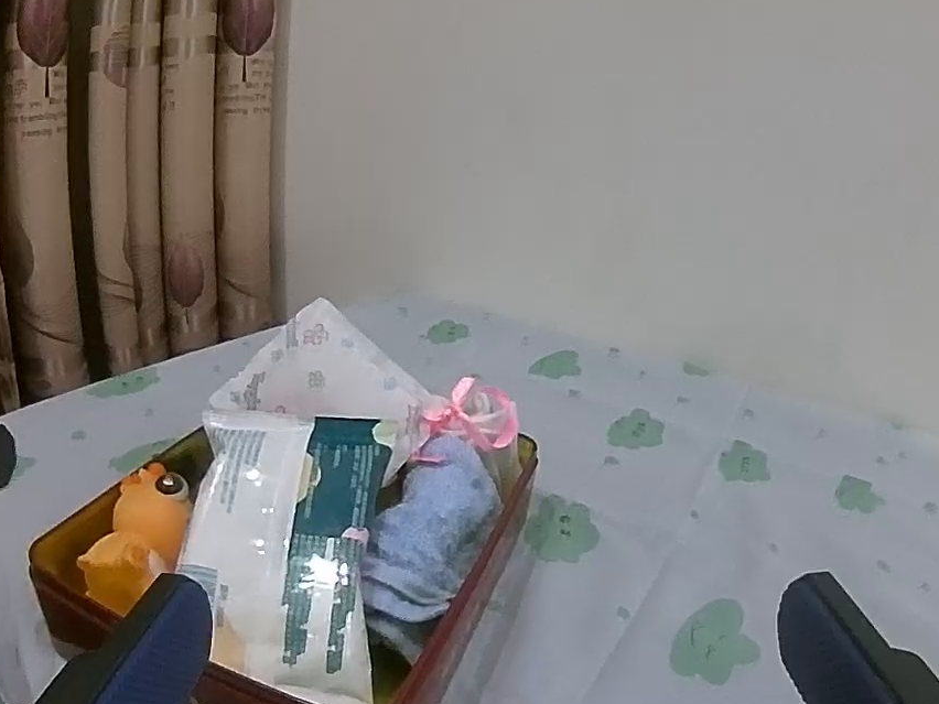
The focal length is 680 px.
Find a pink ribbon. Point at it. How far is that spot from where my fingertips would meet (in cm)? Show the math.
Where the fingertips would meet: pixel (508, 565), depth ≈ 12.9 cm
Pink ribbon: pixel (477, 411), depth ≈ 38.2 cm
Ahead = object depth − fingertip depth = 38.2 − 12.9 = 25.3 cm
Right of the fingertips ≈ -1.5 cm
Down from the fingertips ≈ -1.8 cm
Distance = √(ahead² + right² + down²) = √(25.3² + (-1.5)² + (-1.8)²) = 25.4 cm
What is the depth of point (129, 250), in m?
0.803
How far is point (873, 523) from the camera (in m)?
0.456
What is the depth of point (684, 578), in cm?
38.7
